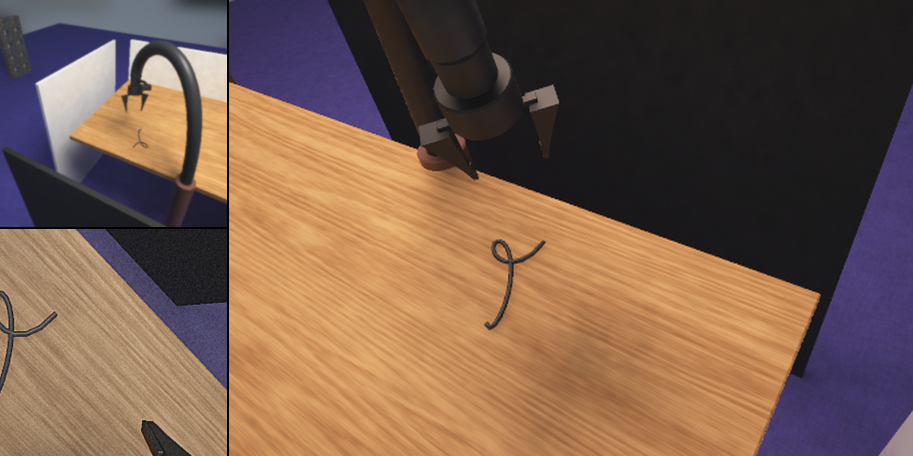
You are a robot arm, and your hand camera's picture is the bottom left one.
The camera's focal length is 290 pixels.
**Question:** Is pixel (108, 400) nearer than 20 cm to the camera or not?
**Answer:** Nope

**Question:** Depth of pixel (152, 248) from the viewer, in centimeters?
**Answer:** 100.7 cm

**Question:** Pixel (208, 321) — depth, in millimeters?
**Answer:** 1295 mm

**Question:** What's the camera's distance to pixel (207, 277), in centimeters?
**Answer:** 93.1 cm

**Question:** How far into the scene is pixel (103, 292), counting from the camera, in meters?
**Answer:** 0.352 m

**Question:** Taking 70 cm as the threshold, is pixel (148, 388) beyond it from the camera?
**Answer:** Nope

